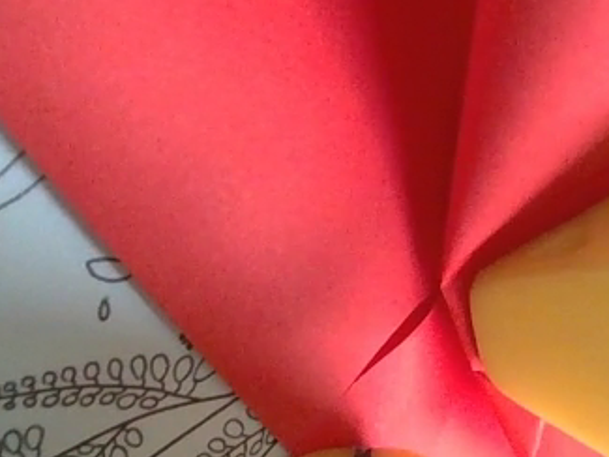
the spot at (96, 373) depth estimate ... 73 mm
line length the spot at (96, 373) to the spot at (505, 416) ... 58 mm
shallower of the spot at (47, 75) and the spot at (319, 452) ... the spot at (47, 75)
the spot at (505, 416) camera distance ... 102 mm
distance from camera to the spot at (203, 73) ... 68 mm
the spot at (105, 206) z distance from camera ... 68 mm
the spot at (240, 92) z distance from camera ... 70 mm
